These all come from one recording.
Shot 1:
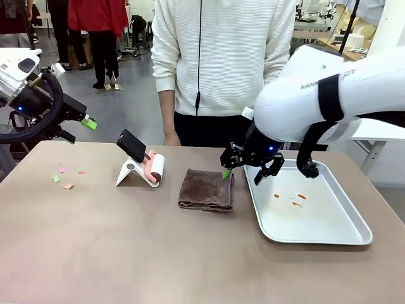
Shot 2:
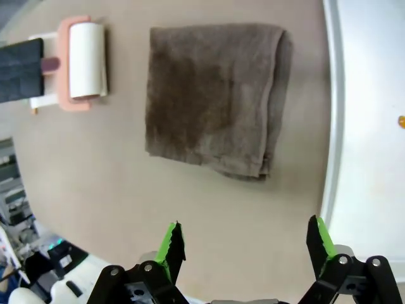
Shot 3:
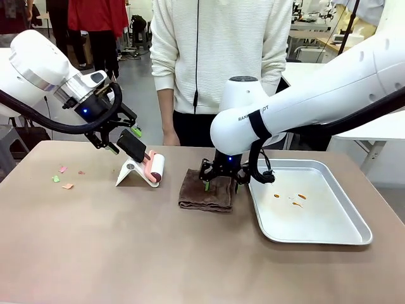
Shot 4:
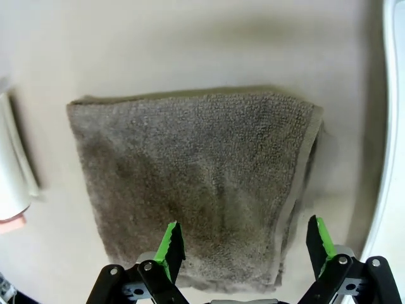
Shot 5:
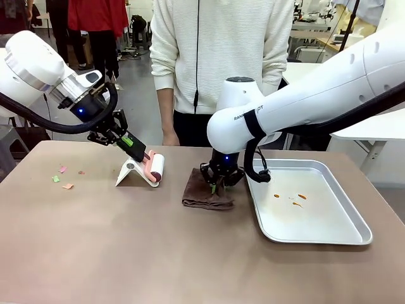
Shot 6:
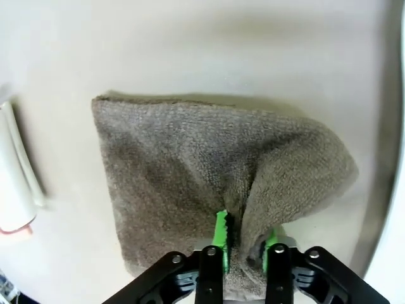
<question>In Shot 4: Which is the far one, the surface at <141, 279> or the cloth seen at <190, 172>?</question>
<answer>the cloth seen at <190, 172></answer>
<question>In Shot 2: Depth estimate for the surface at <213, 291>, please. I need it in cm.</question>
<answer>33.3 cm</answer>
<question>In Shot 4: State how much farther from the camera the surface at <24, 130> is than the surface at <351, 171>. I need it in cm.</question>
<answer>4.6 cm</answer>
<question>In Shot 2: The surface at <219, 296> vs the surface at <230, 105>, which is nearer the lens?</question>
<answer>the surface at <230, 105></answer>
